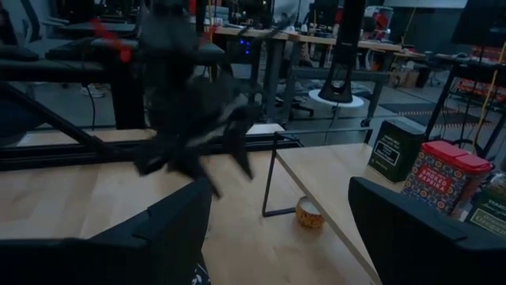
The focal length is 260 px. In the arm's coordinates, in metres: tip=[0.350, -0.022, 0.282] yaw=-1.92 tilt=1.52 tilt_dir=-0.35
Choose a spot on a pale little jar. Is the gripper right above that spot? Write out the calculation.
Pale little jar: at (308, 213)
Spot straight below the gripper: below the picture
Error right in the picture ≈ 0.110 m
Error up in the picture ≈ 0.294 m
Picture right, in the arm's axes = (cos(yaw), sin(yaw)) = (cos(-1.92), sin(-1.92)) = (-0.342, -0.940)
Picture up, in the arm's axes = (-sin(yaw), cos(yaw)) = (0.940, -0.342)
Move = error right × picture right + error up × picture up = 0.110 × (-0.342, -0.940) + 0.294 × (0.940, -0.342) = (0.239, -0.204) m
Target = tip + move = (0.350, -0.022) + (0.239, -0.204) = (0.589, -0.226) m
Distance to move = √(0.239² + (-0.204)²) = 0.314 m
Lined up (within 0.02 m)? 0.314 ≥ 0.02, so no
